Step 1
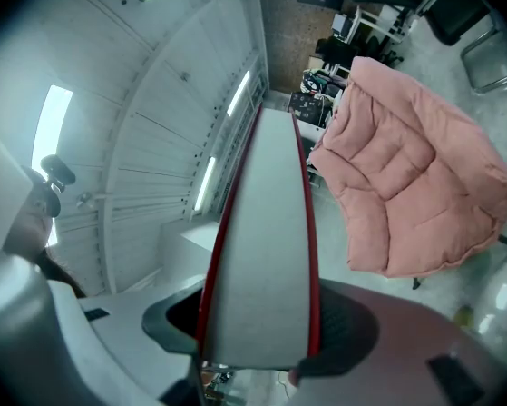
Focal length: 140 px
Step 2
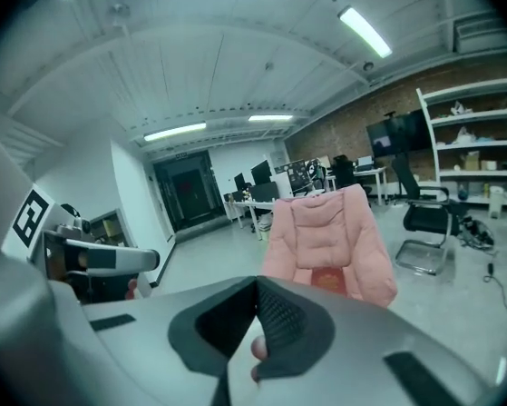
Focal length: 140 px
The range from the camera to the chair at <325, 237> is 0.82 m.
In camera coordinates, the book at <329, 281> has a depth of 0.57 m.
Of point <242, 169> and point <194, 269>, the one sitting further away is point <242, 169>.
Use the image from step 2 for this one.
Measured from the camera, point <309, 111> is 3.73 m away.
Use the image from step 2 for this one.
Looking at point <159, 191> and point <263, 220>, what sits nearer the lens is point <263, 220>.
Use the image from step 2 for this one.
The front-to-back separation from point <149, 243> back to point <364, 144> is 0.48 m.
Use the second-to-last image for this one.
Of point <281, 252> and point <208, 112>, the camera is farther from point <208, 112>.
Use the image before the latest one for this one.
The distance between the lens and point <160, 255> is 2.52 m.
